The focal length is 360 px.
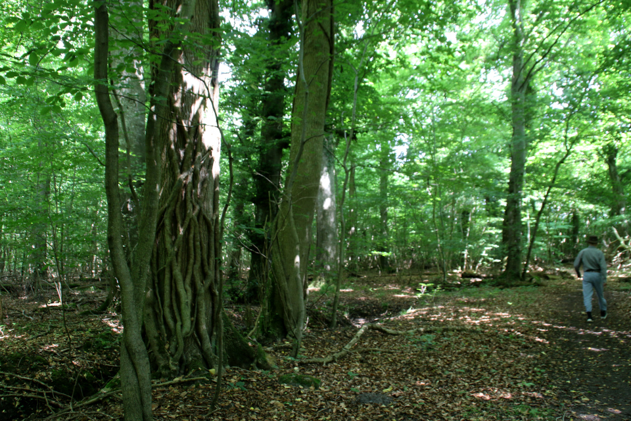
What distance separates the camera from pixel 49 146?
493 centimetres

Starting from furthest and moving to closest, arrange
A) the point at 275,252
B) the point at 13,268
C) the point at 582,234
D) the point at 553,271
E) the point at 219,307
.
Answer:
the point at 582,234
the point at 553,271
the point at 13,268
the point at 275,252
the point at 219,307

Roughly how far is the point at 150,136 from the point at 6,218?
422cm

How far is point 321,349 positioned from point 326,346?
0.21 meters

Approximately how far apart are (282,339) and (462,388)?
262 centimetres

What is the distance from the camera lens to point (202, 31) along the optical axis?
4.09 metres

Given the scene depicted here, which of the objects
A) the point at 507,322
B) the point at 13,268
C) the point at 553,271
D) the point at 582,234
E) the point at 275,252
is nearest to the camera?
the point at 275,252

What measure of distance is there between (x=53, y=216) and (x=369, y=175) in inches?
577

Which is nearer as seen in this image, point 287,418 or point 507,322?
point 287,418

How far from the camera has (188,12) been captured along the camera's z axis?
2.88 metres

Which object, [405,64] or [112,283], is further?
[405,64]

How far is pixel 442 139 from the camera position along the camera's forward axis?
1417cm

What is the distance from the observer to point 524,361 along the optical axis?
4672 millimetres

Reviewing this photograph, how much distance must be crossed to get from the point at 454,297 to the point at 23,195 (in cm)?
1010

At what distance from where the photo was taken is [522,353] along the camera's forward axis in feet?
16.4

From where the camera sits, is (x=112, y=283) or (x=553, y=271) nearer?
(x=112, y=283)

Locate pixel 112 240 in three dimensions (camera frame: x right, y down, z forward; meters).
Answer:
(-1.21, 0.18, 2.11)

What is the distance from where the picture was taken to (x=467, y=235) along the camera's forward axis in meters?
14.2

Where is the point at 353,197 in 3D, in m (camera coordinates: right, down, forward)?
(1.84, -0.61, 17.03)

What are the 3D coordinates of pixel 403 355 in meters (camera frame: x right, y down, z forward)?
(1.26, 2.06, 5.05)

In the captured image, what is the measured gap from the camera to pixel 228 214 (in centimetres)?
1030

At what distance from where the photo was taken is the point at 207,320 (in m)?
3.88

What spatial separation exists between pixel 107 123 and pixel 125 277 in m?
0.91
